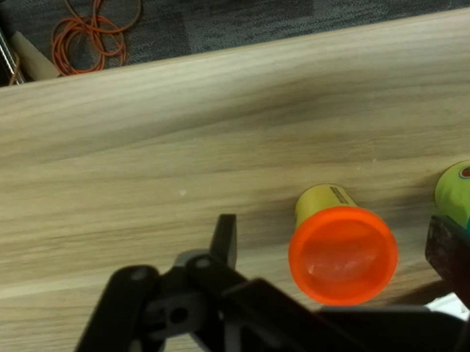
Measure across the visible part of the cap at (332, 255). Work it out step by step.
True size: about 5.0 cm
Opposite edges: (288, 255), (397, 255)
Apparent size = 397 - 288 = 109 px
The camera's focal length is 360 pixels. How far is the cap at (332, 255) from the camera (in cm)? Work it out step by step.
Distance = focal length * true size / apparent size = 360 * 5.0 / 109 = 16.5 cm
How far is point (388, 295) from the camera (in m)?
0.238
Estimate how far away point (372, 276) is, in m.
0.171
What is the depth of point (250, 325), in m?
0.087
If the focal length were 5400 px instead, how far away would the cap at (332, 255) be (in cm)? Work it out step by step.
Distance = focal length * true size / apparent size = 5400 * 5.0 / 109 = 247.7 cm
